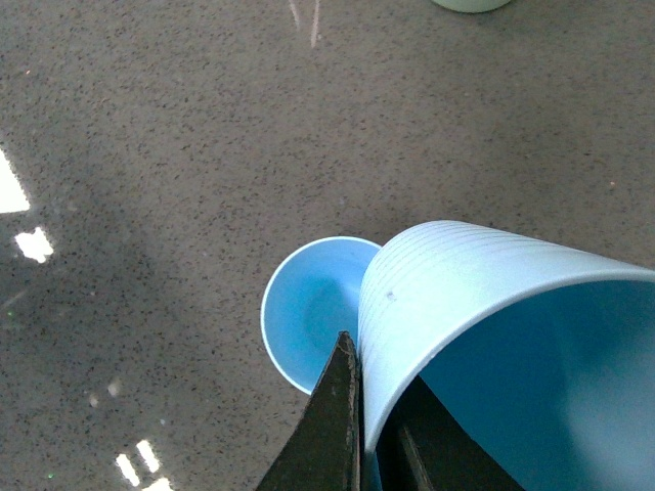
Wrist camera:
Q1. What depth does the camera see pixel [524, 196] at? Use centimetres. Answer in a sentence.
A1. The camera depth at pixel [524, 196] is 28.6cm.

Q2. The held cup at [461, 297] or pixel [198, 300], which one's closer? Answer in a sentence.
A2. In this photo, of pixel [198, 300] and the held cup at [461, 297], the one closer to the camera is the held cup at [461, 297].

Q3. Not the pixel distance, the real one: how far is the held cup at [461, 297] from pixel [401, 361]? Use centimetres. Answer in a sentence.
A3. The held cup at [461, 297] and pixel [401, 361] are 1.6cm apart.

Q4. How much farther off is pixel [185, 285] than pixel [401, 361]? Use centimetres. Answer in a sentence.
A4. Taking pixel [401, 361] as the reference, pixel [185, 285] is farther away by 19.7cm.

